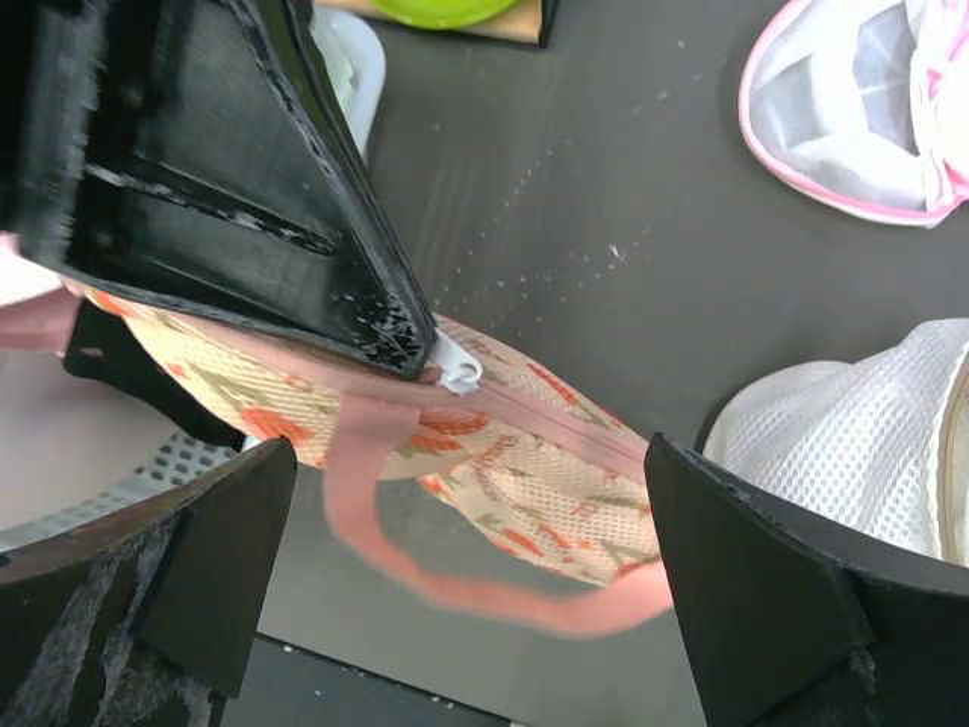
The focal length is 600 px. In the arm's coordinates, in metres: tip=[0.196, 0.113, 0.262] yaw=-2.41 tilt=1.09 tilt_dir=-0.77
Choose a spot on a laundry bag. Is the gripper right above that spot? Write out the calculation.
Laundry bag: at (859, 443)
Going straight down, the gripper lands at: (474, 452)
Offset right in the image ≈ 0.171 m
Offset up in the image ≈ 0.015 m
Image right, in the arm's axes = (cos(yaw), sin(yaw)) = (cos(-2.41), sin(-2.41)) = (-0.744, -0.668)
Image up, in the arm's axes = (-sin(yaw), cos(yaw)) = (0.668, -0.744)
Move = offset right * image right + offset up * image up = 0.171 * (-0.744, -0.668) + 0.015 * (0.668, -0.744) = (-0.117, -0.125) m
Target = tip + move = (0.196, 0.113) + (-0.117, -0.125) = (0.079, -0.012) m
Length of the move = sqrt((-0.117)^2 + (-0.125)^2) = 0.171 m
Lined up (within 0.02 m)? 0.171 >= 0.02, so no
